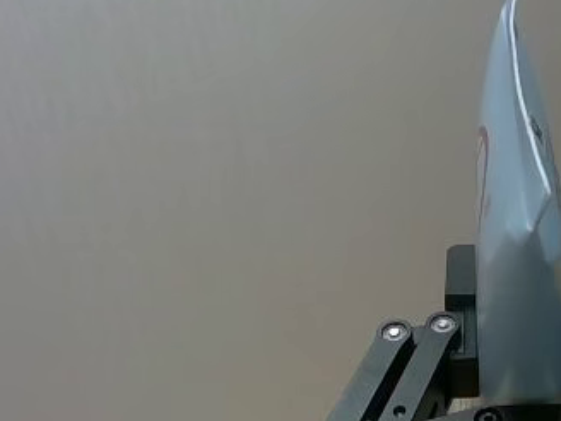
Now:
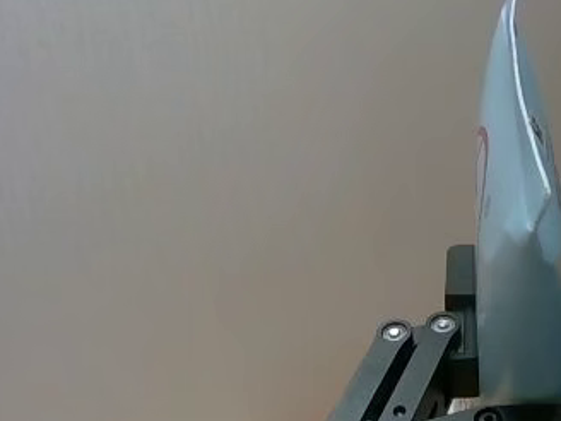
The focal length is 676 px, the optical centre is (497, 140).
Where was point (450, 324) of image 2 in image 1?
on the gripper
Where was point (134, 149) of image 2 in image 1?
[196, 229]
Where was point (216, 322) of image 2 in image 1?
[277, 395]
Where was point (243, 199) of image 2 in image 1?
[303, 272]
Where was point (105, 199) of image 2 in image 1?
[169, 280]
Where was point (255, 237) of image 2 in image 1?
[315, 308]
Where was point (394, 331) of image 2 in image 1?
on the gripper
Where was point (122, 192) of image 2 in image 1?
[185, 272]
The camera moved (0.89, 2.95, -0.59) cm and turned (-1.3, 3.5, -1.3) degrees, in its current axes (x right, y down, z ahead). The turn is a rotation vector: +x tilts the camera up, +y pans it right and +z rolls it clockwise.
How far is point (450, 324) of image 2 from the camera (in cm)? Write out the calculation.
In image 1: it moves with the camera, so can't triangulate
Estimated depth ≈ 15.7 cm
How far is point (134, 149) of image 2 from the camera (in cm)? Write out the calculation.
In image 1: (196, 229)
Lens distortion: small
Without the rotation = (196, 229) rotated by (1.3, -3.5, 1.3) degrees = (144, 208)
Disparity in y = 208 - 149 = 59 px
Pixels from centre = 208 - 140 = 68 px
Depth = (focal length · move down - pixels from centre · move ahead) / disparity = (676 · 2.95 - 68 · (-0.59)) / 59 = (1994.2 - (-40.12)) / 59 = 2034.32 / 59 = 34.5 cm
